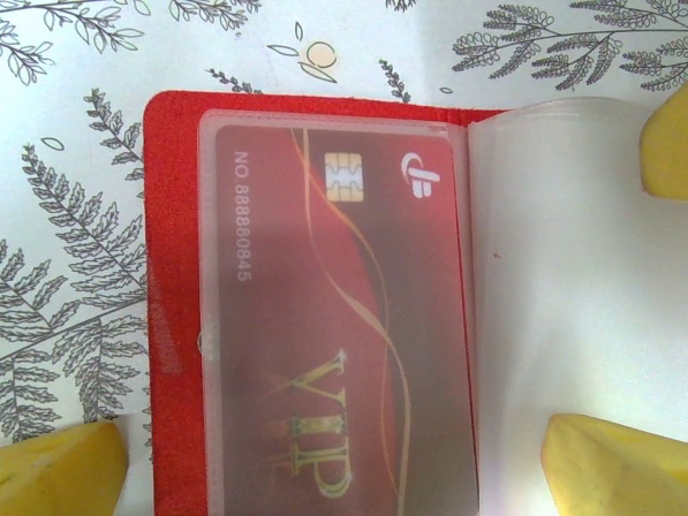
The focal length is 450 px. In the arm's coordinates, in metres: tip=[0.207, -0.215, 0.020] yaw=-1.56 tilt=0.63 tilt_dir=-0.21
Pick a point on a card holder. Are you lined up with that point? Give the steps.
Card holder: pixel (175, 347)
Spot straight below the gripper: (331, 441)
Gap right in the image ≈ -0.031 m
Gap up in the image ≈ 0.020 m
Image right, in the arm's axes = (cos(yaw), sin(yaw)) = (cos(-1.56), sin(-1.56)) = (0.011, -1.000)
Image up, in the arm's axes = (-sin(yaw), cos(yaw)) = (1.000, 0.011)
Move = gap right × image right + gap up × image up = -0.031 × (0.011, -1.000) + 0.020 × (1.000, 0.011) = (0.020, 0.031) m
Target = tip + move = (0.207, -0.215) + (0.020, 0.031) = (0.227, -0.184) m
Distance to move = √(0.020² + 0.031²) = 0.037 m
Lined up (within 0.02 m)? 0.037 ≥ 0.02, so no
